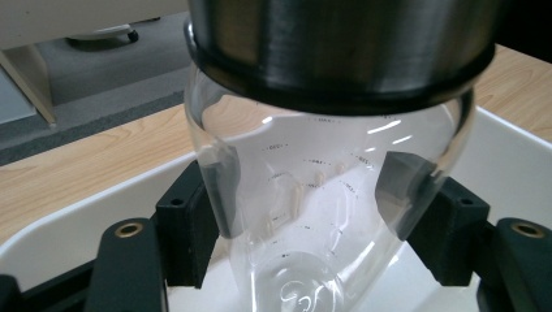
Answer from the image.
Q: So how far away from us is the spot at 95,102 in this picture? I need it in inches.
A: 51.7 inches.
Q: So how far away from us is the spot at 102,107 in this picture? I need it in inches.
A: 50.6 inches.
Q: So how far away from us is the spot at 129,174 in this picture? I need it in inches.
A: 9.6 inches.
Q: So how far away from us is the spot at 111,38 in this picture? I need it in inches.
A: 68.8 inches.
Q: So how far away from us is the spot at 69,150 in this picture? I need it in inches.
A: 10.4 inches.
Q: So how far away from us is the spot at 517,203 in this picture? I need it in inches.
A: 6.3 inches.
